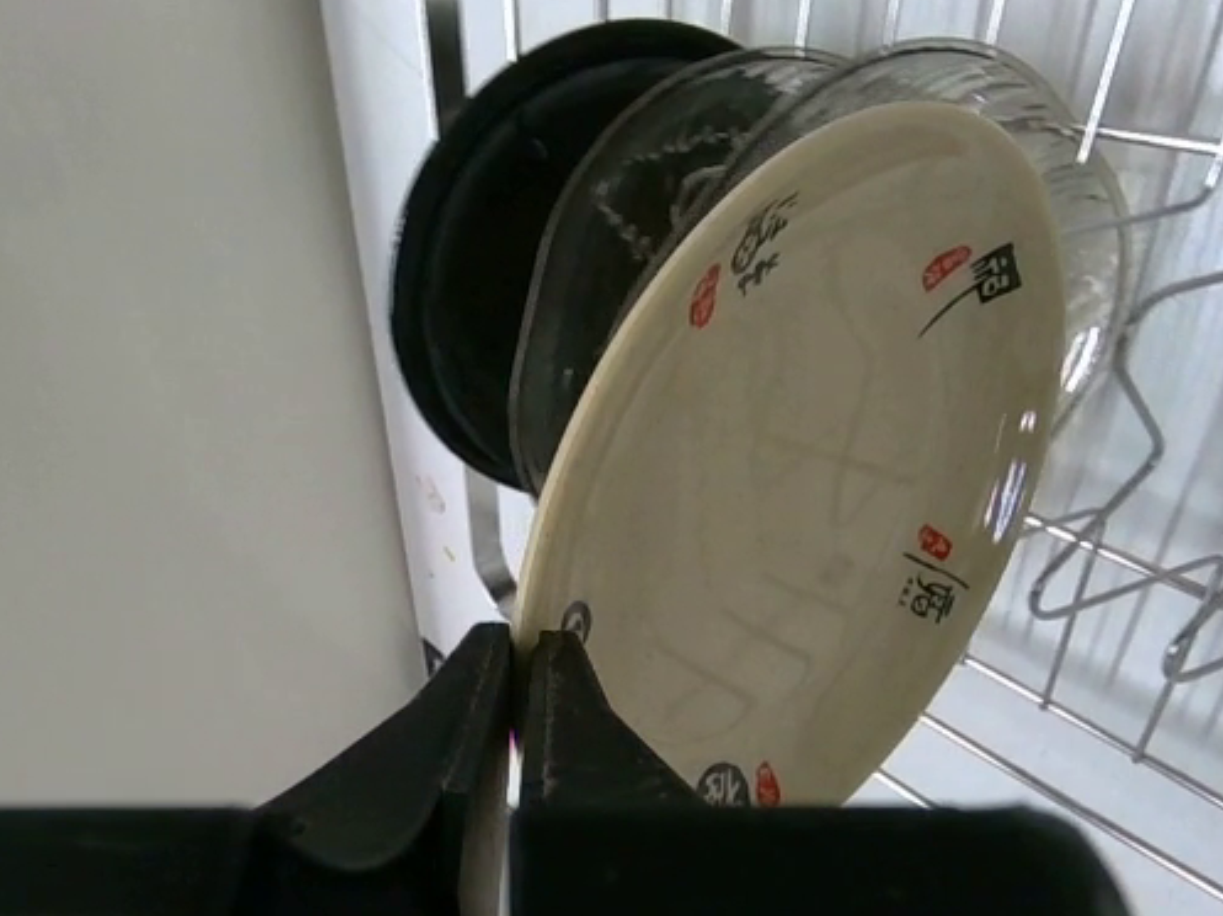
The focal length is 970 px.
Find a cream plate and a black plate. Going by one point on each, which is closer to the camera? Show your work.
Cream plate: at (793, 471), depth ~ 17.7 cm
Black plate: at (488, 185), depth ~ 26.4 cm
Compare the depths: 17.7 < 26.4
Closer to the camera: cream plate
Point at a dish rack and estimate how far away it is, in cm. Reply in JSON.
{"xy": [1160, 678], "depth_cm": 30.1}
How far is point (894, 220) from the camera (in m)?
0.158
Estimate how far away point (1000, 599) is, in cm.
33.5
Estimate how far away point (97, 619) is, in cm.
59.7
